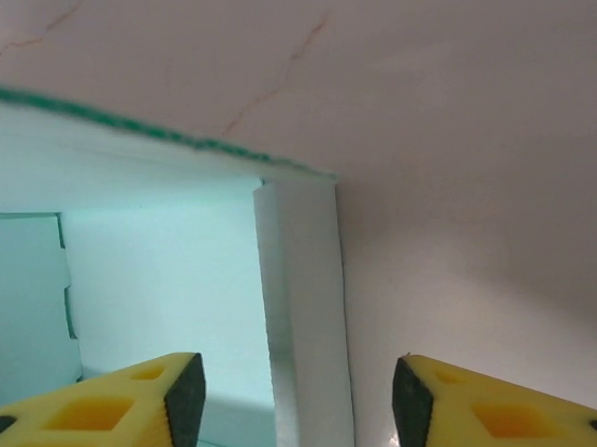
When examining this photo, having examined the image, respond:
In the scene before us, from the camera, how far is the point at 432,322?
12.2cm

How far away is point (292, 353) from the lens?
103 mm

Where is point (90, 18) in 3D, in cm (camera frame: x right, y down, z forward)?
(-9.1, -9.0, 18.2)

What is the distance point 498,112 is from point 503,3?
0.088 feet

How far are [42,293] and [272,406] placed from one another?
0.123 m

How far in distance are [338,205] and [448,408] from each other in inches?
2.98

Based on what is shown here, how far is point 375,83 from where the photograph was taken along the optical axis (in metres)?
0.124

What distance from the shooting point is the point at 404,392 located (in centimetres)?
8.7

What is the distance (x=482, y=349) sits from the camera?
0.381 feet

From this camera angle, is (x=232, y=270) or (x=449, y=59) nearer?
(x=449, y=59)

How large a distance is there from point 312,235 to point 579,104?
72mm

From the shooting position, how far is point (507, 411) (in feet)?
0.232

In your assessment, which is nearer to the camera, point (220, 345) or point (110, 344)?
point (220, 345)

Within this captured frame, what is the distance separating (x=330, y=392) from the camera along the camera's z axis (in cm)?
12.2

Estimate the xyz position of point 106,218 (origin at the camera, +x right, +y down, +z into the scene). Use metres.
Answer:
(-0.086, -0.002, 0.188)

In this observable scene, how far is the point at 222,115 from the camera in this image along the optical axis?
15.2cm

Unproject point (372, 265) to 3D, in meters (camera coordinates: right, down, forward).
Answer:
(0.022, 0.013, 0.129)

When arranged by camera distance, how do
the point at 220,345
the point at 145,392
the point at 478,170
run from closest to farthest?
the point at 145,392
the point at 478,170
the point at 220,345

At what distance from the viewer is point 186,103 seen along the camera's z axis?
16.0 centimetres

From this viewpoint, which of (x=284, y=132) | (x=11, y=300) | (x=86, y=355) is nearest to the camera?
(x=284, y=132)

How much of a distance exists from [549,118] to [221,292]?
11.8 centimetres

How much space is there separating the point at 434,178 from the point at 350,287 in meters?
0.042

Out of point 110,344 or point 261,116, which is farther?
point 110,344
